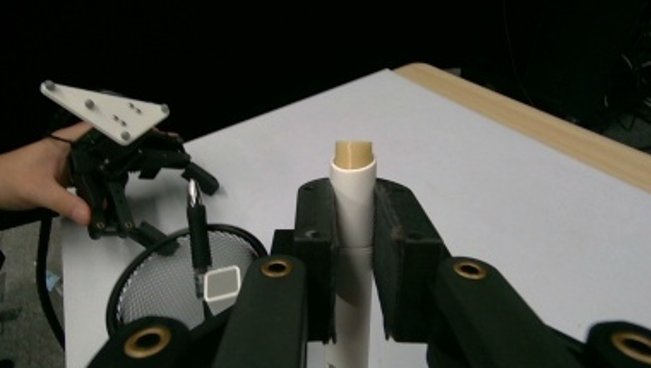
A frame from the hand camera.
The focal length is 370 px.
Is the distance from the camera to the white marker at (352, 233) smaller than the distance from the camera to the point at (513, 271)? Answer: yes
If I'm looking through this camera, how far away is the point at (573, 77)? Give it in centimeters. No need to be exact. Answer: 143 centimeters, roughly.
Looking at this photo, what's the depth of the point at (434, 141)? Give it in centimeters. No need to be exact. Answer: I'd estimate 45 centimeters.
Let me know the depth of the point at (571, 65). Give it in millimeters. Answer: 1408 millimeters from the camera.
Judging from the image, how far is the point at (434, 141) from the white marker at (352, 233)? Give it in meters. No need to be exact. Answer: Roughly 0.38 meters in a straight line.
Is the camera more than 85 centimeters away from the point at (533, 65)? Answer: yes
